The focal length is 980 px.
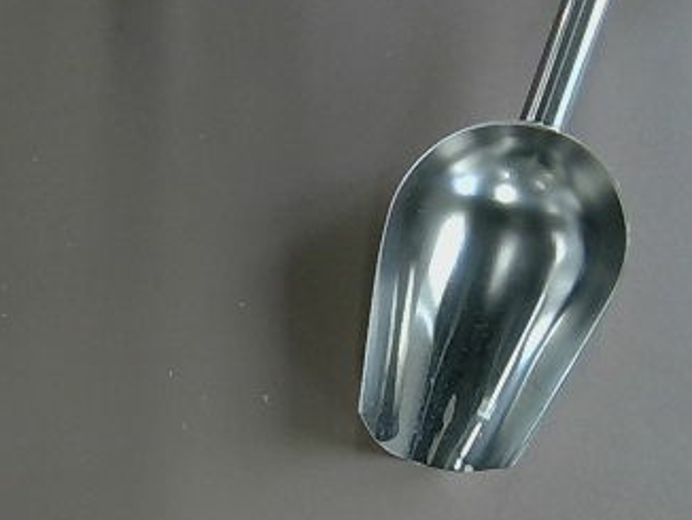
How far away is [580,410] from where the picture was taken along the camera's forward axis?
435 mm

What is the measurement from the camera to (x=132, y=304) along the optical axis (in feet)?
1.40

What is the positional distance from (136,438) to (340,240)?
12.5cm

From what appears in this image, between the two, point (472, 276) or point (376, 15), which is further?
point (376, 15)

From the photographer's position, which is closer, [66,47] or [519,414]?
[519,414]

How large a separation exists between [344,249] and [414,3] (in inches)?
4.58

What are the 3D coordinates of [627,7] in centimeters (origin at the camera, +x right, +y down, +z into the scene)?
(12.5, -11.2, 46.3)

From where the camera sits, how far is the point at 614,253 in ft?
1.34

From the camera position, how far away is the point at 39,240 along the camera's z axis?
1.409 feet

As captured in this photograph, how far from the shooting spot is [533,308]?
0.41 m

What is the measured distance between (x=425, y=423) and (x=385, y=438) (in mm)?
18

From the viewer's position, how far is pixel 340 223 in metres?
0.44

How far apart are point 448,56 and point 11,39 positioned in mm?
197

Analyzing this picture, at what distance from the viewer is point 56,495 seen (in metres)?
0.41

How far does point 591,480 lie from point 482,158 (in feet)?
0.48

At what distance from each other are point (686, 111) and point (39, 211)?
0.29 meters

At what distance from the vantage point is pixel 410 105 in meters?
0.45

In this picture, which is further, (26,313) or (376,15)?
(376,15)

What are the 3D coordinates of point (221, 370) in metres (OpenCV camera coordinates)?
(-0.055, 0.048, 0.426)

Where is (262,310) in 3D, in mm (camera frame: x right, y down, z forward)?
(-37, 23, 432)

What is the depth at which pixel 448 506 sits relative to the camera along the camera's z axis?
424 millimetres
